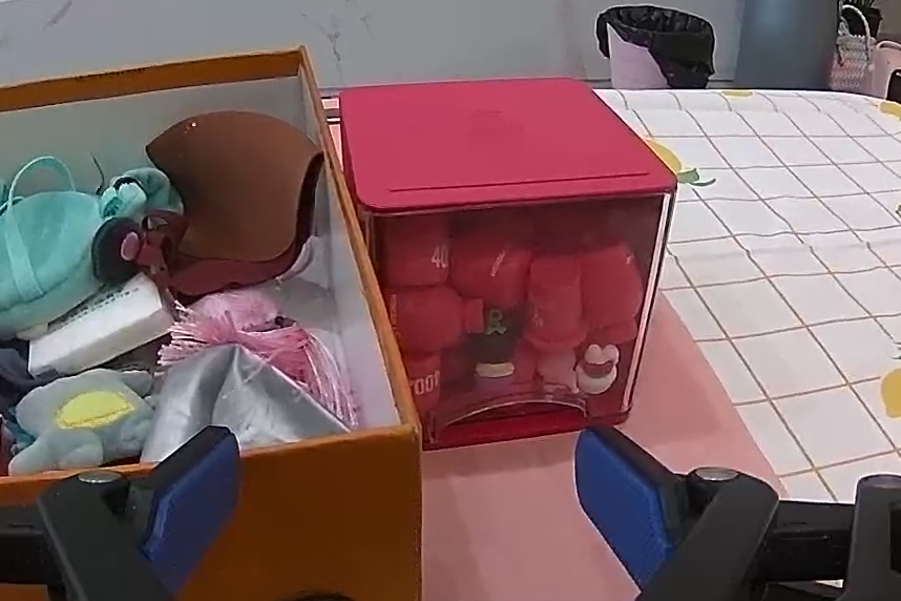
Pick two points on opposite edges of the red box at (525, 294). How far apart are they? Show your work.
Real size ~ 15.5 cm
Endpoints: (498, 81), (543, 433)
Apparent size = sqrt((543 - 498)**2 + (433 - 81)**2) = 355 px
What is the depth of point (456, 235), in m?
0.277
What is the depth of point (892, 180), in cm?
52.0
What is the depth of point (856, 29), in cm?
178.6
